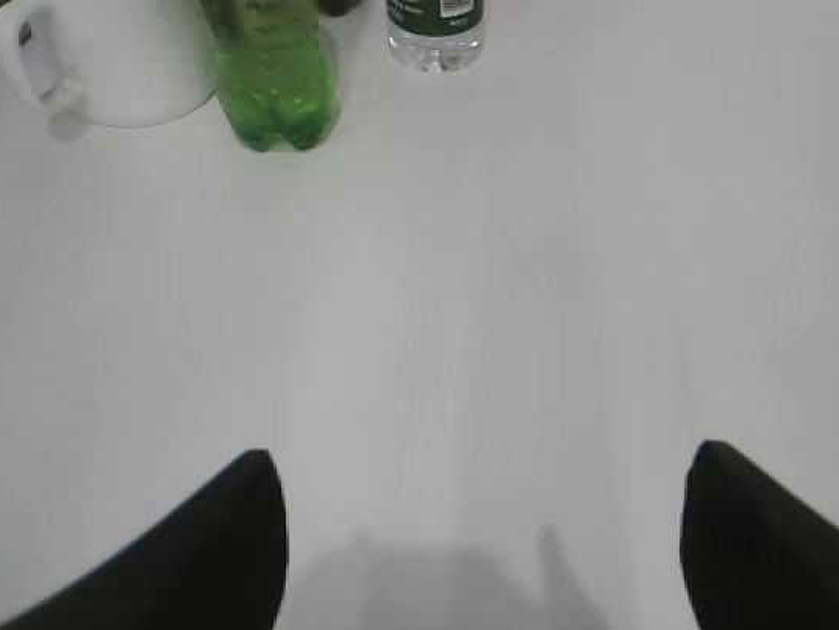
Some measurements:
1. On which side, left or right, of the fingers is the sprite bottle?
left
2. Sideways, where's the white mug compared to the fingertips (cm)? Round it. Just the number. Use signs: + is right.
-18
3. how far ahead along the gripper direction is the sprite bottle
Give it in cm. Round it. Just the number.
29
